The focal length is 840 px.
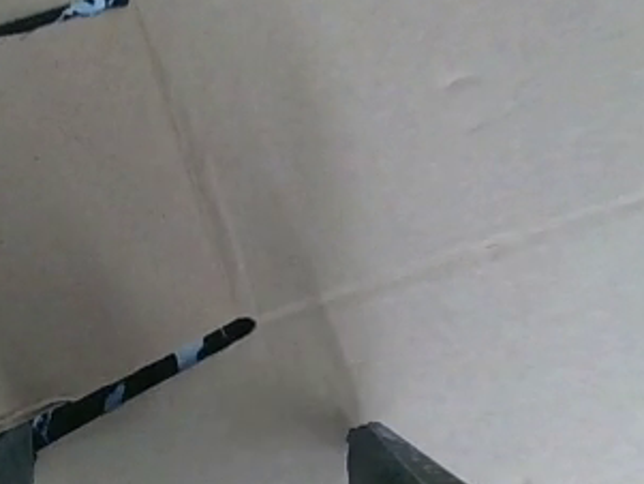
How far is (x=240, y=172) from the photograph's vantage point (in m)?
0.14

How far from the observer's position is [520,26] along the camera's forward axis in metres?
0.15

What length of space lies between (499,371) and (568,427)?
1.9 cm

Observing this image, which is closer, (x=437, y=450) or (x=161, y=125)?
(x=161, y=125)

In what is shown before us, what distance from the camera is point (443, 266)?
15.3 centimetres

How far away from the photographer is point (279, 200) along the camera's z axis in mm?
145

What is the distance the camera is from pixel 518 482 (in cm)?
16.4

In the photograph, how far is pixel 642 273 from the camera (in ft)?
0.53

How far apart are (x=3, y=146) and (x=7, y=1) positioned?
2.3cm

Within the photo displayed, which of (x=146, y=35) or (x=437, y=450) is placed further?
(x=437, y=450)

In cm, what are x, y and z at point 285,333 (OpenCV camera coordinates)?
(-0.7, 1.6, 15.0)

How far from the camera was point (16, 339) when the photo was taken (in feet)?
0.46

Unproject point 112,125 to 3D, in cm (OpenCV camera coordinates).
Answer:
(-3.5, -1.9, 13.8)

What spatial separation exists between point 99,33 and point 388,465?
82 mm

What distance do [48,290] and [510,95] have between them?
0.09 meters

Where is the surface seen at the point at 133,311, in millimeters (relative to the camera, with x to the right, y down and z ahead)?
(-33, 12, 144)

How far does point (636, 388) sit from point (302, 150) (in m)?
0.08

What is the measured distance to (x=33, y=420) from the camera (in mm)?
143

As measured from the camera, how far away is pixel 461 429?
0.16m

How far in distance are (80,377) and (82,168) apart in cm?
3.7
